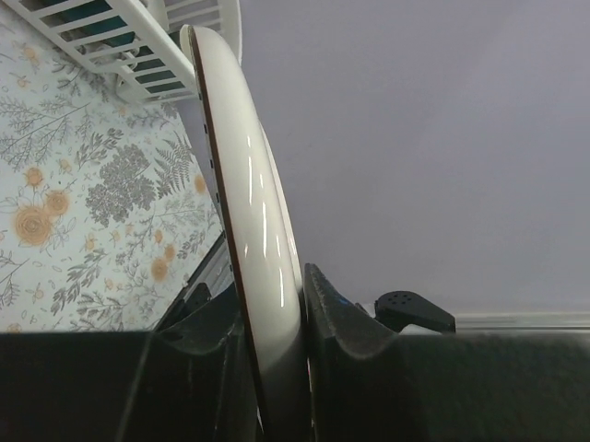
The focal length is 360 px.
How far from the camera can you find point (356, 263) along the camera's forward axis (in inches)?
32.44

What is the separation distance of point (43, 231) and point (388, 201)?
582mm

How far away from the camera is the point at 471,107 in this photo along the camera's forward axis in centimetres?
60.8

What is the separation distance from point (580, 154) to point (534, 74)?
0.16m

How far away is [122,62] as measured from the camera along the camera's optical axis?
1.495 feet

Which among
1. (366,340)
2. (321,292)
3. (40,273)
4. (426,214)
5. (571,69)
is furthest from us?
(426,214)

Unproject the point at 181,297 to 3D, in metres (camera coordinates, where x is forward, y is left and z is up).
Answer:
(0.641, 0.189, -0.131)

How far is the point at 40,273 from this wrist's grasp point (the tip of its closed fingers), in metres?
0.38

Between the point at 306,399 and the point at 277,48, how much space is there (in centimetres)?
65.8

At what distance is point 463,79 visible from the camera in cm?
59.2

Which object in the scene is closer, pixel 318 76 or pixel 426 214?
pixel 318 76

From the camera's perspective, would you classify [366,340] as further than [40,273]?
No

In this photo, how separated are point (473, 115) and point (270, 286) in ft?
2.12

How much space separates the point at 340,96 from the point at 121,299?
49.9 cm

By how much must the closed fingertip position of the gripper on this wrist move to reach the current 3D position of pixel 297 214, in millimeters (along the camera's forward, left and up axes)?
(650, -22, 41)

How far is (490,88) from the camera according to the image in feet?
1.93

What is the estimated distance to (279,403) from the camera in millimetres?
90

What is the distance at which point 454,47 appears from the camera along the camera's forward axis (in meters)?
0.57

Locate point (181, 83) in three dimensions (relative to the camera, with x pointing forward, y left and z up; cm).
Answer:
(48.4, 14.3, 19.0)

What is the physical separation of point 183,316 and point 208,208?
237mm

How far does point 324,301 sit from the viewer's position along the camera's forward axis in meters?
0.10

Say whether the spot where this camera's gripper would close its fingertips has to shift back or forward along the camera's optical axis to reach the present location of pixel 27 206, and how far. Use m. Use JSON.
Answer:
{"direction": "forward", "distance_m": 0.247}

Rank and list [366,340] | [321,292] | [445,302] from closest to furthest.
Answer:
[366,340]
[321,292]
[445,302]

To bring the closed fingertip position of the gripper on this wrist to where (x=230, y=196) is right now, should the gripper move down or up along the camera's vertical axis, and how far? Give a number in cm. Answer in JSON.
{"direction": "up", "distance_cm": 2.5}

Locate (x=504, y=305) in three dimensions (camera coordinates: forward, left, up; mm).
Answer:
(789, -478, -178)

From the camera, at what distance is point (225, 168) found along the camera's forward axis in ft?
0.28

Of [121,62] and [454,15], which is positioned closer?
[121,62]
